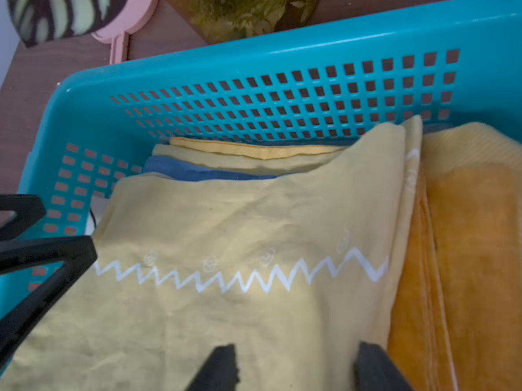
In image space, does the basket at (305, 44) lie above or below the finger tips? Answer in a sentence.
In the picture, the basket at (305, 44) is above the finger tips.
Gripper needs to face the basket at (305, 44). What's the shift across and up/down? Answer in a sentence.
Adjust 0.5 inches to the right and 3.3 inches up.
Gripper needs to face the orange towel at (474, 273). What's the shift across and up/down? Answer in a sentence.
Adjust 3.4 inches to the right and 0.1 inches up.
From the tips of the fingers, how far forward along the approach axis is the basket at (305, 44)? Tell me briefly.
Estimated 4.4 inches.
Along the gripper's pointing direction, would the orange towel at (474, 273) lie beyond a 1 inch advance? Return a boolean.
True
